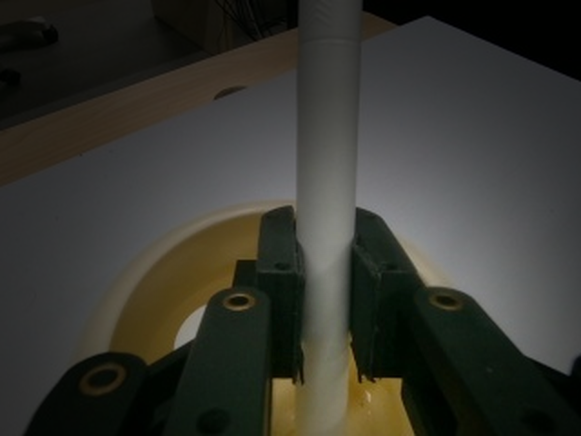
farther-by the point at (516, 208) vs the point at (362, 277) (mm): 178
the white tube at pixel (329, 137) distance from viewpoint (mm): 82
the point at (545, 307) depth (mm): 212
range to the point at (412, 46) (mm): 406
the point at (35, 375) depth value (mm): 173
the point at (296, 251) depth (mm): 85
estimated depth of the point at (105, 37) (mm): 1706
